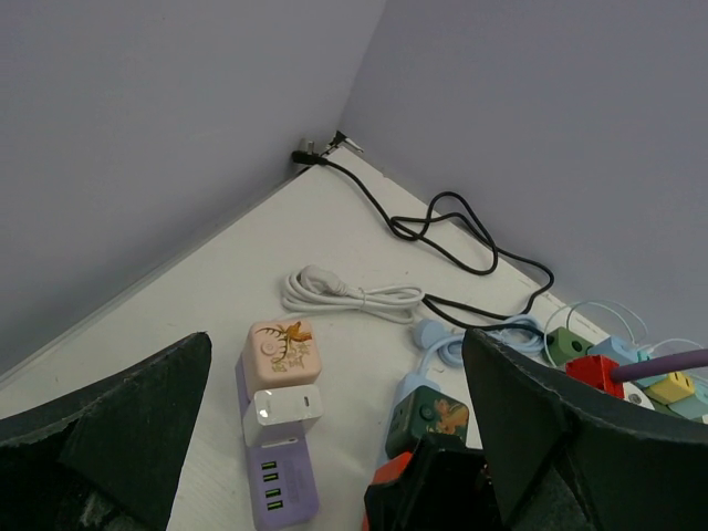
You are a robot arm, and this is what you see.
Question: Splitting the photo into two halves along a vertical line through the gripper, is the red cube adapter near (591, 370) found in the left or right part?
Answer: right

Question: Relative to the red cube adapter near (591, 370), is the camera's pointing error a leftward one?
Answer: yes

